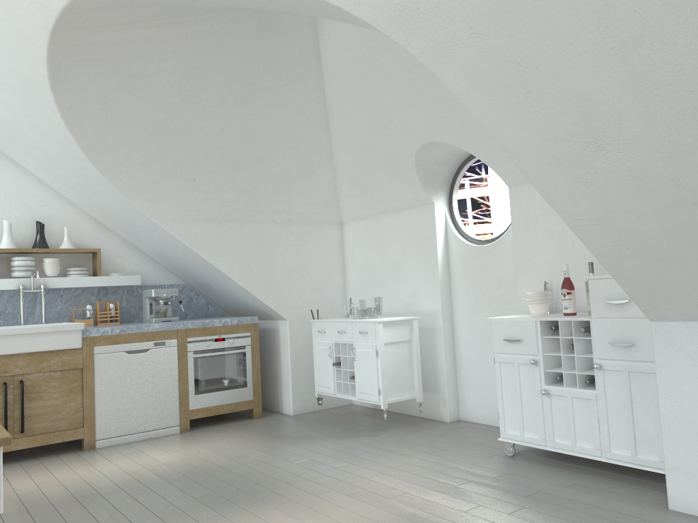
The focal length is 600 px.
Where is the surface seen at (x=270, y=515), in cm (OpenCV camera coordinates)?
(-41, 142, 315)

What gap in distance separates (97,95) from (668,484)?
4.10m

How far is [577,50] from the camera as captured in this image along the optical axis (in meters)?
1.91

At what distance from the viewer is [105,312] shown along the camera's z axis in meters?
5.73

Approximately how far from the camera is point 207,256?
17.8ft

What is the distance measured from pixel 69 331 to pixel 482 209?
38.5 meters

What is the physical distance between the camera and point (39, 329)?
4.67 metres

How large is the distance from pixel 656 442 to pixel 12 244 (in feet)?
17.1

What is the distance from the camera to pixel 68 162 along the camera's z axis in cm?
493

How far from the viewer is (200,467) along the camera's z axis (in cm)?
414

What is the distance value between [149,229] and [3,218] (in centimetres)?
134

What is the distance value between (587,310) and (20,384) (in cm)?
420

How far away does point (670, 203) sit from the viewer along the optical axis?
2.28 meters

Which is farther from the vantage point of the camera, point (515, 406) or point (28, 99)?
point (28, 99)

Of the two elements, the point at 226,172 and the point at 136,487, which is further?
the point at 226,172

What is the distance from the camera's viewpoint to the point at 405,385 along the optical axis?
16.4ft

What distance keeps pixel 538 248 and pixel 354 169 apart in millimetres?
1857

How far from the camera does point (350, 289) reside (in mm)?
6252

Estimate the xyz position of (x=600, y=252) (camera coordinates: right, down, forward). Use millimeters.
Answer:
(1134, 40, 2728)

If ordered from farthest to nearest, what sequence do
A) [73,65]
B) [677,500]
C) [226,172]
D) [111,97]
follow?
[226,172] > [111,97] > [73,65] > [677,500]

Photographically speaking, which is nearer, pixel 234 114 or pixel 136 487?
pixel 136 487

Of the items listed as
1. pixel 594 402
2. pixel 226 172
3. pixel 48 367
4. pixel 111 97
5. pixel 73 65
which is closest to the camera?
pixel 594 402

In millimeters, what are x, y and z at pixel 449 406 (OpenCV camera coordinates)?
(854, 1390, 5130)
